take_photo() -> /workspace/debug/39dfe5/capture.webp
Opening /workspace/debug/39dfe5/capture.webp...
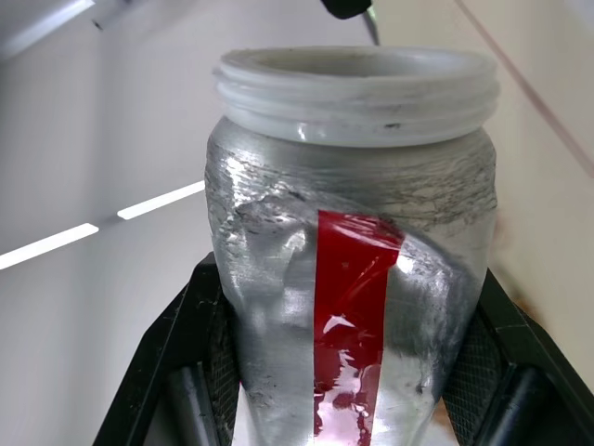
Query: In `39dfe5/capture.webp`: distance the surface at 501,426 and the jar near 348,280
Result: approx 3.7 cm
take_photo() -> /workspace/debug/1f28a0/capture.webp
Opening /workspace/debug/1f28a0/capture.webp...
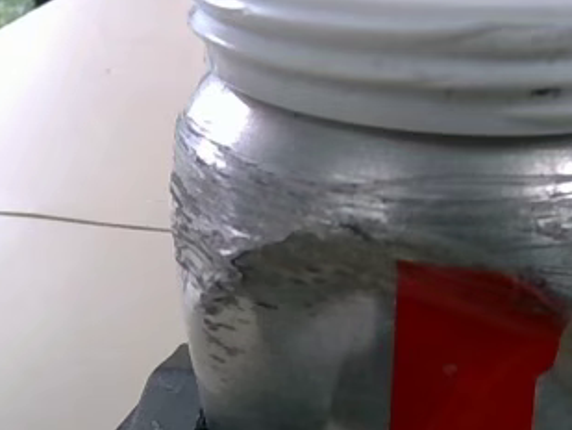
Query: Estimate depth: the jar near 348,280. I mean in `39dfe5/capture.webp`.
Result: Roughly 5.7 cm from the viewpoint.
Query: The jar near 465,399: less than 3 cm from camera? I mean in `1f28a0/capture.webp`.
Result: no
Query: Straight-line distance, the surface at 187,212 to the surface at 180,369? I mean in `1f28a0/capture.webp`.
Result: About 2.0 cm, straight-line.
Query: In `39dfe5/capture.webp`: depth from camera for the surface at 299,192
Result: Somewhere near 5.5 cm.
